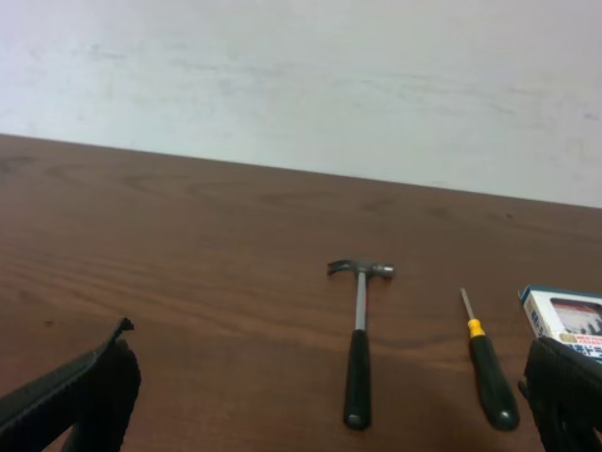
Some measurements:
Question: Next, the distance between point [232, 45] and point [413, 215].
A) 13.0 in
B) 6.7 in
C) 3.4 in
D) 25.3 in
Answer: A

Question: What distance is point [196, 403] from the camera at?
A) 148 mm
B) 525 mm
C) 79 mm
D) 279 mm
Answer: D

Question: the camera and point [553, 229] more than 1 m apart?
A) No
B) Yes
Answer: A

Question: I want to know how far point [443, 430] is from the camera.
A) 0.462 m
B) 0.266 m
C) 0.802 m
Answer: B

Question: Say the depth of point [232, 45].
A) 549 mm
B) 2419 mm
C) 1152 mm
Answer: A

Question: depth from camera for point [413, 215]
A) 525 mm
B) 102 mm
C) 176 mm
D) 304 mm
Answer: A

